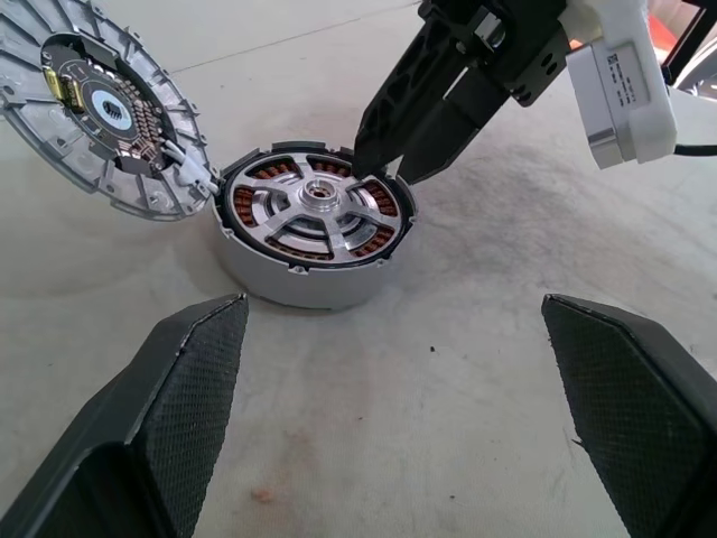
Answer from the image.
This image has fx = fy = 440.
Compute the norm of the vector from the spot at pixel x=420, y=63 to the spot at pixel x=138, y=211. Report lengths in inches. Round it.
5

How far away does the spot at pixel x=403, y=342 sit from the point where this was shot, in inches? Round it.
8

How far off is the spot at pixel x=138, y=211 from whoever took this picture, in inches? Round it.
6

please estimate depth for the spot at pixel x=215, y=185
Report lengths in inches. Round it.
8

Depth-wise, which is further back, the spot at pixel x=409, y=196 or the spot at pixel x=420, y=63?
spot at pixel x=409, y=196

I'd like to know the distance between the spot at pixel x=403, y=342 and the spot at pixel x=409, y=196. Report lengths in inches. Round it.
3

Estimate the distance from the camera to the spot at pixel x=279, y=200. Report lengths in inches. Round it.
9

